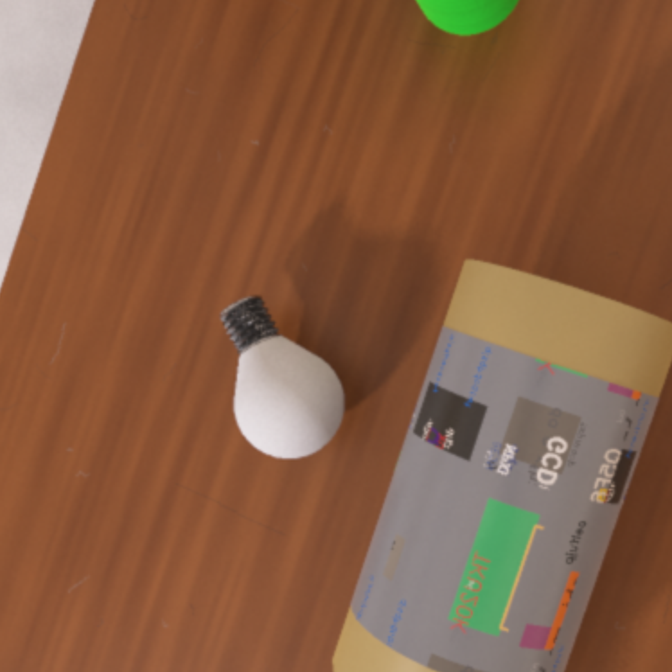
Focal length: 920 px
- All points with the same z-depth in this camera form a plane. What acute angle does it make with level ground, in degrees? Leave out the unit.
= 19
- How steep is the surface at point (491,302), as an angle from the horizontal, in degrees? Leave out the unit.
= 31
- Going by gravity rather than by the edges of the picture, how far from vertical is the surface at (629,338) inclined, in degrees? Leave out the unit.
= 51
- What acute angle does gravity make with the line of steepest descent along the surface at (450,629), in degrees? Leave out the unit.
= 88
